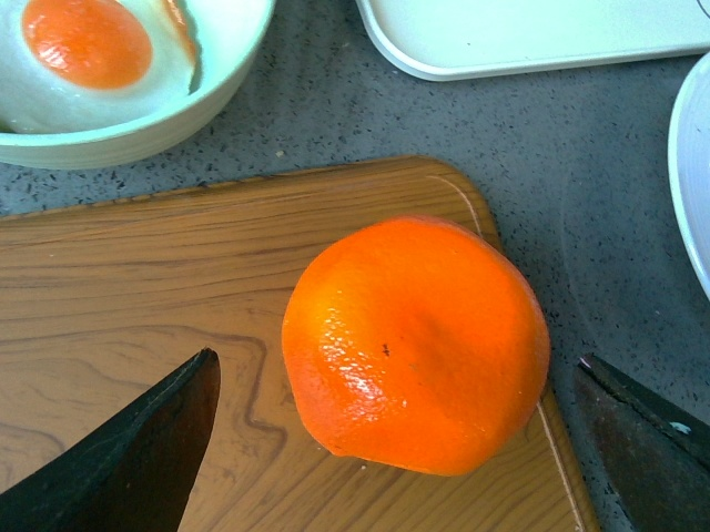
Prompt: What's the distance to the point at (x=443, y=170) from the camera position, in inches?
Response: About 7.5 inches.

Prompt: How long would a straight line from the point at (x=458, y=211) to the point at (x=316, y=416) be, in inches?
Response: About 4.4 inches.

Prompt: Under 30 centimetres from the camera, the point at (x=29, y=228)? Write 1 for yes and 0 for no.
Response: 1

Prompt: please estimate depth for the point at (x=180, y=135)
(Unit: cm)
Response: About 13.8 centimetres.

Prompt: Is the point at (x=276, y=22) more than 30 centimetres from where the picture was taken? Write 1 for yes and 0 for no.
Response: 0

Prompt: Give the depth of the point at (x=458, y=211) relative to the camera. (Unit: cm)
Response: About 18.7 centimetres.

